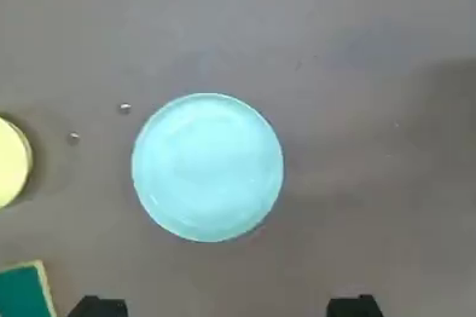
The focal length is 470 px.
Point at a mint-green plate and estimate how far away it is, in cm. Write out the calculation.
Pixel: (205, 153)
Endpoints: (132, 167), (283, 167)
Span in the image = 283 - 132 = 151 px
Real span: about 18.5 cm
Depth = focal length * real span / span in the image = 470 * 18.5 / 151 = 57.6 cm
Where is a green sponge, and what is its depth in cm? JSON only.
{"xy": [18, 289], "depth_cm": 58.2}
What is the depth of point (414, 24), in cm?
58.3
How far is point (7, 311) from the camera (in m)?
0.585
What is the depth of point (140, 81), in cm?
57.2
